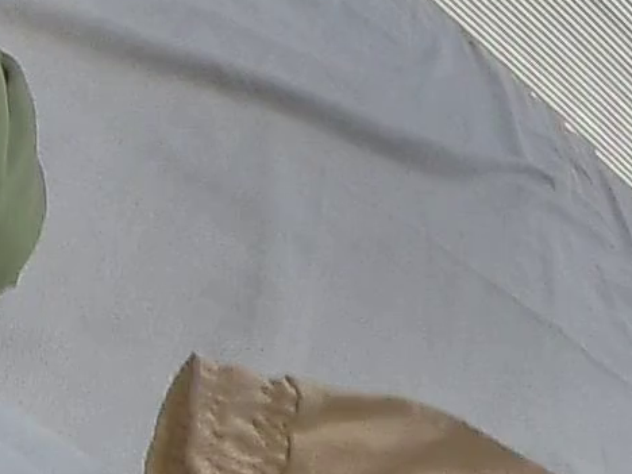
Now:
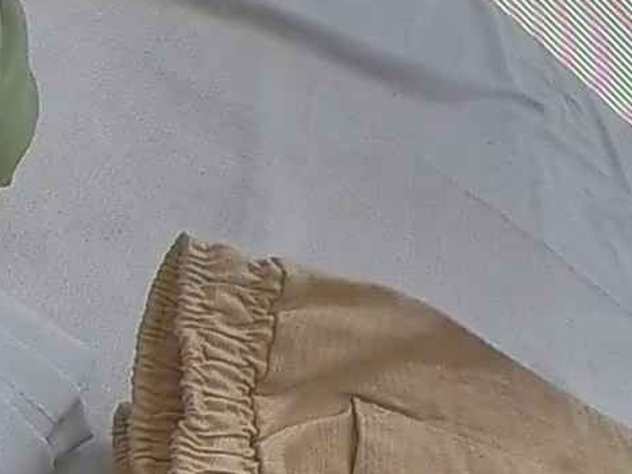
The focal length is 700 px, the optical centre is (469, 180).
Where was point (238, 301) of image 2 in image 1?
[251, 426]
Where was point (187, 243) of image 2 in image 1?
[198, 365]
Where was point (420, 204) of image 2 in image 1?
[432, 291]
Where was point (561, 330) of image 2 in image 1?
[573, 418]
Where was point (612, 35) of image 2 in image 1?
[621, 101]
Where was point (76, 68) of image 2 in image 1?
[84, 154]
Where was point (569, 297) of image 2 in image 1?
[581, 382]
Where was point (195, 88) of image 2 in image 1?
[206, 173]
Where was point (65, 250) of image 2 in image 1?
[71, 353]
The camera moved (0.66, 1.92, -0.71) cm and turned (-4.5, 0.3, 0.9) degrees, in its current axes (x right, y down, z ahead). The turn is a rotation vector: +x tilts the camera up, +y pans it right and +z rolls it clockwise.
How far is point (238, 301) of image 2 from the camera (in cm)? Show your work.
In image 1: (251, 426)
Lens distortion: too large to triangulate
Estimated depth ≈ 19.0 cm
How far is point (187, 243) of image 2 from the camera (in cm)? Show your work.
In image 1: (198, 365)
Lens distortion: too large to triangulate
Estimated depth ≈ 18.7 cm
